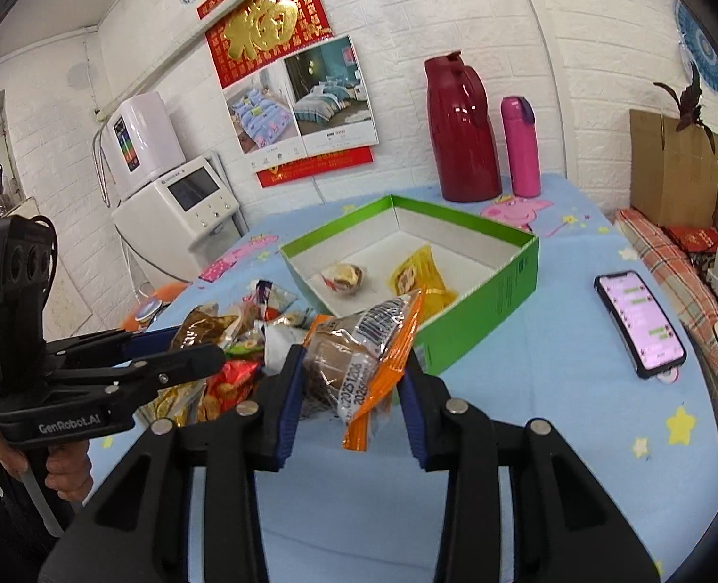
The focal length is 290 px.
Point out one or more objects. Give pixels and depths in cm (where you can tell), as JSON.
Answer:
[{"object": "orange-edged snack pack", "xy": [363, 351], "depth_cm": 10.3}, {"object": "red thermos", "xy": [461, 129], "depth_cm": 45.1}, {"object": "pink bottle", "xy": [520, 148], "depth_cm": 42.6}, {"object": "cardboard box", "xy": [669, 167]}, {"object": "white appliance", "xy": [174, 209], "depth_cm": 64.7}, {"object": "phone", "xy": [640, 322]}]

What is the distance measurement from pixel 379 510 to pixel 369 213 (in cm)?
41.0

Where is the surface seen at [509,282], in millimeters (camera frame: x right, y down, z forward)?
(140, -7, 245)

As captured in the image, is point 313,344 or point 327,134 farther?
point 327,134

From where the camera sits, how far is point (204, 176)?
2.448ft

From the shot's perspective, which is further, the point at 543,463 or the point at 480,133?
the point at 480,133

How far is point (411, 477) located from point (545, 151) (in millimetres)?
692

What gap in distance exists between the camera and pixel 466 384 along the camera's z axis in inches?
9.04

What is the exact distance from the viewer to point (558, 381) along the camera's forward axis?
0.641ft

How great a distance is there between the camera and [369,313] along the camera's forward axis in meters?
0.11

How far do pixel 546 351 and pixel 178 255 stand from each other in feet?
2.98

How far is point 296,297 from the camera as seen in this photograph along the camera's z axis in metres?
0.42

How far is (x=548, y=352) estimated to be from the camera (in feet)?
0.72

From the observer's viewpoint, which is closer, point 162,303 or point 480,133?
point 480,133

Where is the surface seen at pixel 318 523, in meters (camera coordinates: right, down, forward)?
(-0.028, 0.173, 0.162)

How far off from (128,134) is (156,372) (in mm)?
863

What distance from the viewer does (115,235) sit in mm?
831

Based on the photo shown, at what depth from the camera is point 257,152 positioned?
70.8cm
